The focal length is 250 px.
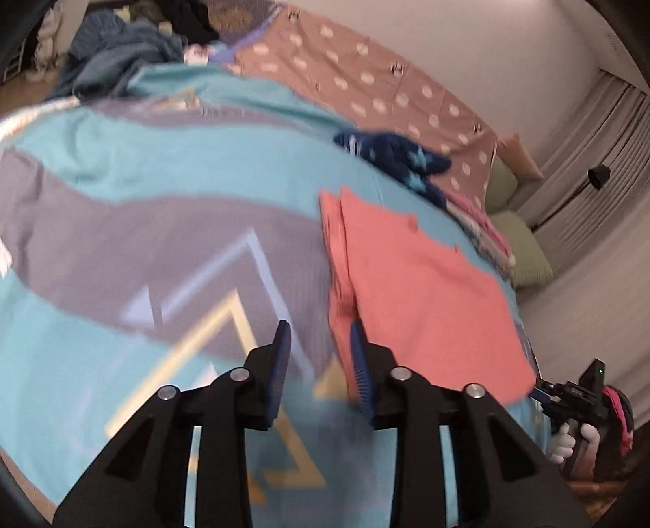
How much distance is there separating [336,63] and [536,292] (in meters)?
1.627

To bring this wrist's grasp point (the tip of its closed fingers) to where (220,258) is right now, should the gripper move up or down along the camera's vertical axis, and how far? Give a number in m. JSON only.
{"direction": "up", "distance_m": 0.040}

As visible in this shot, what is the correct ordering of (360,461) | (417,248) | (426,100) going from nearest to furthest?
(360,461) → (417,248) → (426,100)

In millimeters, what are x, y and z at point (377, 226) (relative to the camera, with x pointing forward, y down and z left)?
(307, -47, -68)

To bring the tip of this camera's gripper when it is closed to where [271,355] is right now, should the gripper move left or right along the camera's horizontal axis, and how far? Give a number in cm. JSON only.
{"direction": "left", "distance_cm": 2.0}

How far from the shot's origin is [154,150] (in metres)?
0.319

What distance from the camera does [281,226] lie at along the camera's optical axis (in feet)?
0.798

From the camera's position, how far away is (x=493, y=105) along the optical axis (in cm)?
105.1

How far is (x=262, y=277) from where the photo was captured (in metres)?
0.200

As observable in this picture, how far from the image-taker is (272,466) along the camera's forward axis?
11.4cm

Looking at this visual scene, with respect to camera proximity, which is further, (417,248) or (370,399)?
(417,248)

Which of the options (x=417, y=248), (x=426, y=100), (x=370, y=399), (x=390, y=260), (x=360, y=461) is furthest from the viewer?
(x=426, y=100)

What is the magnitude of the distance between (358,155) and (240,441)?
0.592 metres

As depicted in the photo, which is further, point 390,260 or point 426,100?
point 426,100

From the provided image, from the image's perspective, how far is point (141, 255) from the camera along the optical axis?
7.25 inches

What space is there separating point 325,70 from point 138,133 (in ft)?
2.847

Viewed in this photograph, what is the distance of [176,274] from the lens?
17.9 cm

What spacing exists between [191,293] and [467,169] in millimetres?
1425

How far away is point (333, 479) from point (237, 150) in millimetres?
403

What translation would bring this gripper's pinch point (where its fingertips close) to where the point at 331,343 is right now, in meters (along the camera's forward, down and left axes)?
(0.060, 0.028, -0.007)

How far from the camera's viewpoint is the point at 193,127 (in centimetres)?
39.5

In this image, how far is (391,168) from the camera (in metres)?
0.483

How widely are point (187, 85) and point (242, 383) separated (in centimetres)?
78.8

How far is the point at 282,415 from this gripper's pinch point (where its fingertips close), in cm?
6.9

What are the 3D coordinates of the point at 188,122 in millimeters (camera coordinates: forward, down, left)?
(405, -294, 280)

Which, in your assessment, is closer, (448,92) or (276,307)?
(276,307)

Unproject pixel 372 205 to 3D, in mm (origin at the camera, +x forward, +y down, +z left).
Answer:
(339, -82, -69)
